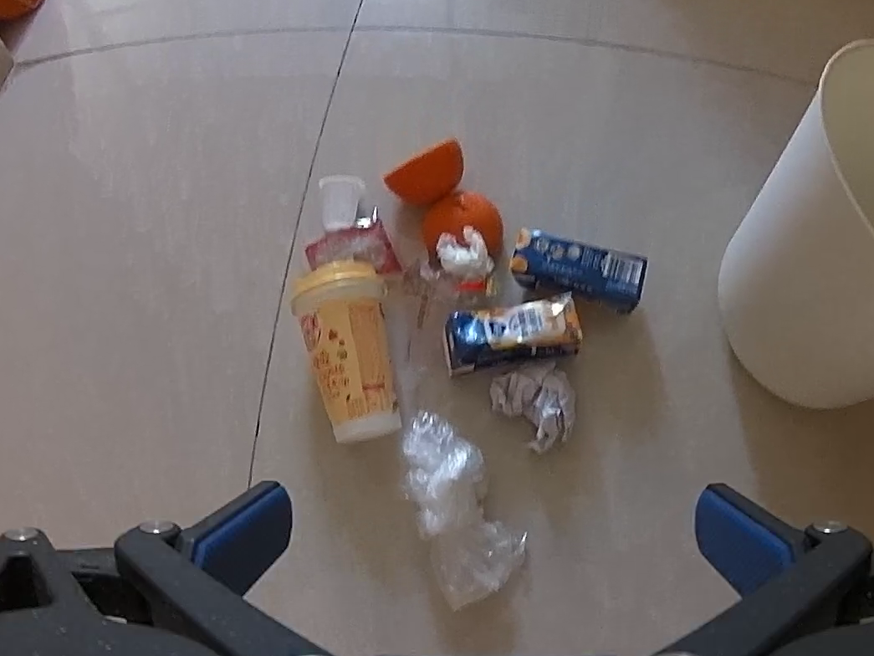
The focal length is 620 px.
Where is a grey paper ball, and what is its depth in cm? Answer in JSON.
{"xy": [538, 402], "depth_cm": 51.2}
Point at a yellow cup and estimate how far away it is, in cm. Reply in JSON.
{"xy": [350, 355], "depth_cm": 48.7}
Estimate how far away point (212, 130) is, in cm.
63.2
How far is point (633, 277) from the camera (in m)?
0.531
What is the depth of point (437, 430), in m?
0.505
